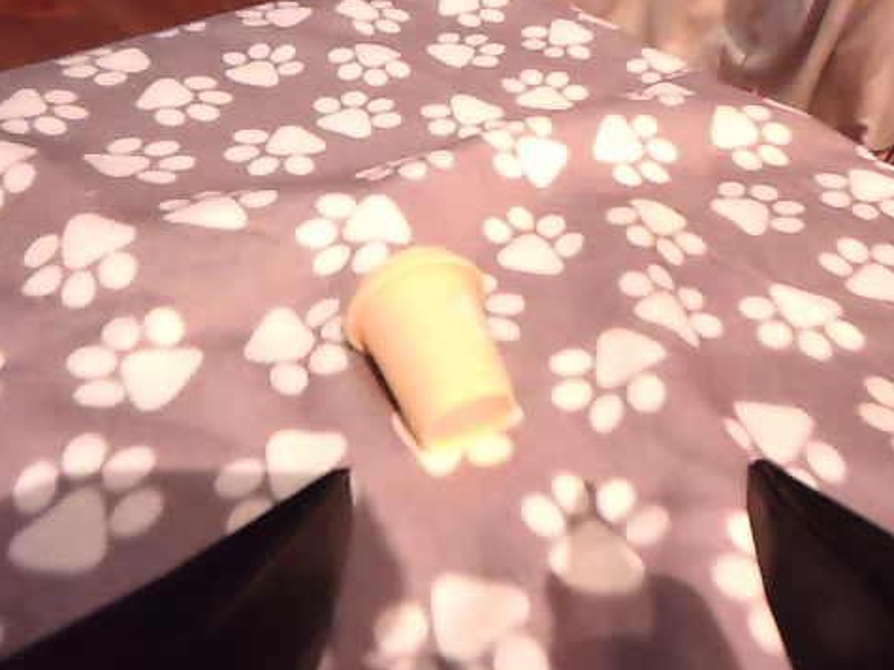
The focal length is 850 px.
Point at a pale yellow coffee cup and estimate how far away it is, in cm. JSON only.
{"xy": [416, 315], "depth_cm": 20.0}
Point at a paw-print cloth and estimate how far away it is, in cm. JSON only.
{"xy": [149, 230], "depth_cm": 24.4}
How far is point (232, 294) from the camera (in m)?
0.233
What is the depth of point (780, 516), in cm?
11.0
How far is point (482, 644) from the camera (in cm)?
16.7
